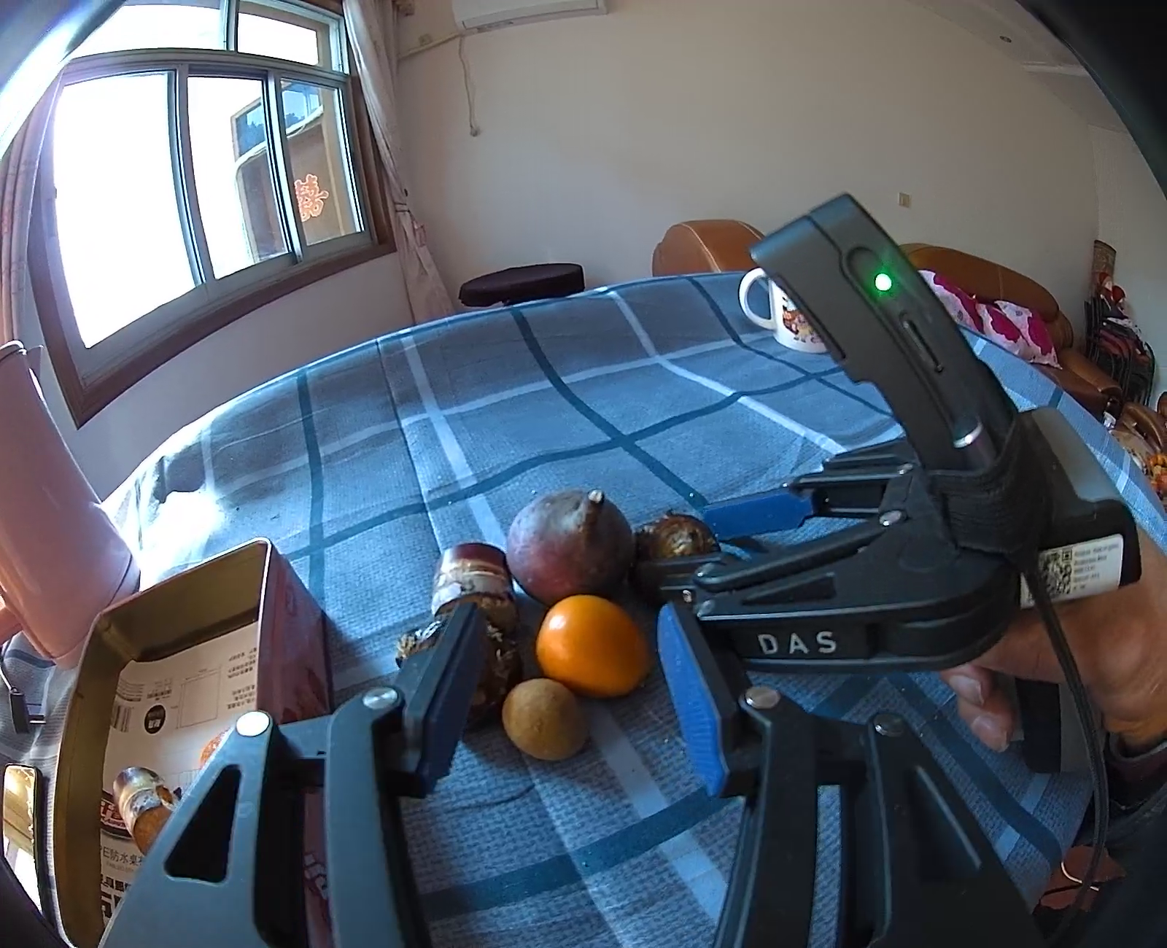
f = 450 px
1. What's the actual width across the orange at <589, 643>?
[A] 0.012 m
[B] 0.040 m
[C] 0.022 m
B
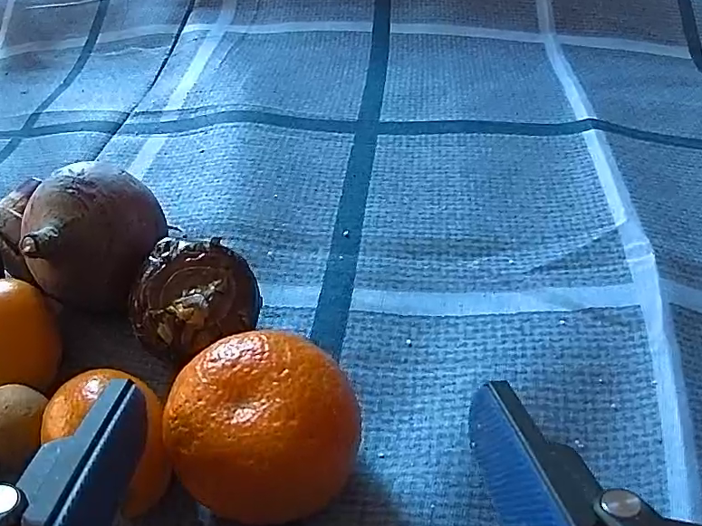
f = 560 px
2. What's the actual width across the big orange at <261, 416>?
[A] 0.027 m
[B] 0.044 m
B
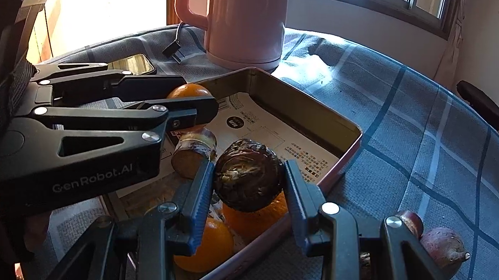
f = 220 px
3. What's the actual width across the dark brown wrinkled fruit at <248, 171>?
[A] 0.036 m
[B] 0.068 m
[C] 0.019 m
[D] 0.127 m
A
